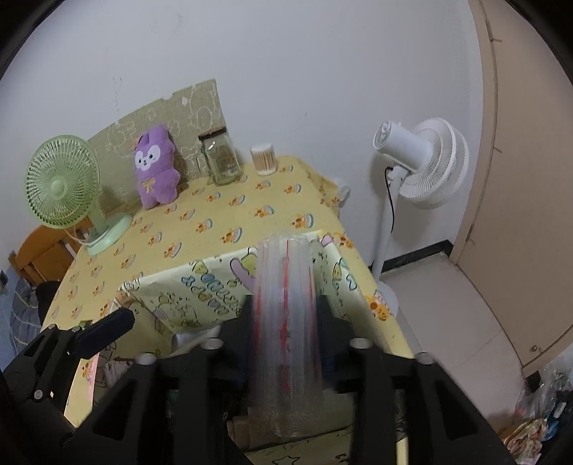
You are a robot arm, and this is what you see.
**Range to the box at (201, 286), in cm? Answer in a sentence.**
The box at (201, 286) sits 17.5 cm from the camera.

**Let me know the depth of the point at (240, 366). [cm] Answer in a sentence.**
Along the camera's viewing axis, the point at (240, 366) is 7.0 cm out.

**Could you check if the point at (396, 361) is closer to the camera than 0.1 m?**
yes

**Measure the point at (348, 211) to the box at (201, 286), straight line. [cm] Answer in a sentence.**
Taking depth into account, the point at (348, 211) and the box at (201, 286) are 71.6 cm apart.

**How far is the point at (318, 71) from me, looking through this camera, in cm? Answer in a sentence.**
Relative to the camera, the point at (318, 71) sits at a depth of 47.3 cm.

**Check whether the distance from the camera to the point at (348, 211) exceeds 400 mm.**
yes

